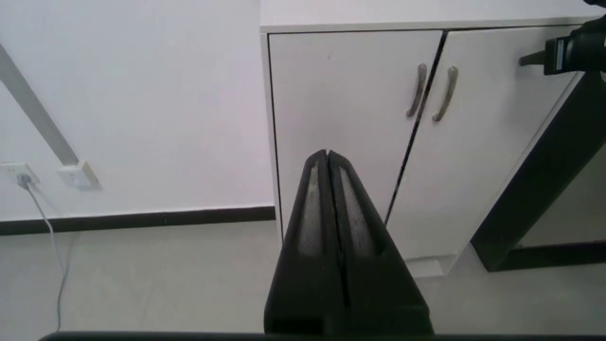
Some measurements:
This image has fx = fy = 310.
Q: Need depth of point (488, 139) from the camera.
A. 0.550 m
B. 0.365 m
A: A
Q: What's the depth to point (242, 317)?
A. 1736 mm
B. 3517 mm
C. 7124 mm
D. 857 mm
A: D
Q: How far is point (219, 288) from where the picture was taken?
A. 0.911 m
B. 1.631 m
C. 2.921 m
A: A
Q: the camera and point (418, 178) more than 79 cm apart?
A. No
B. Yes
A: A
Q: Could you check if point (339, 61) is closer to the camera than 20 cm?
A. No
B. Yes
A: A
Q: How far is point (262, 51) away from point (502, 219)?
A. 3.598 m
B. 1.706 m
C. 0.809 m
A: C
